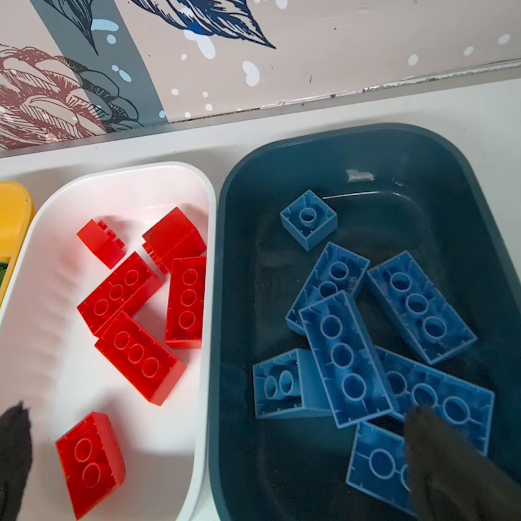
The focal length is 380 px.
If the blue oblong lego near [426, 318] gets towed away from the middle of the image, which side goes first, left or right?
right
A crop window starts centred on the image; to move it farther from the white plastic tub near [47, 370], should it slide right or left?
right
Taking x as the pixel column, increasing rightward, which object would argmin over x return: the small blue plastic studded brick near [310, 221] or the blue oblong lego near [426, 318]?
the small blue plastic studded brick
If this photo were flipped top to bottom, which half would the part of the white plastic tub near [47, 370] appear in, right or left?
left
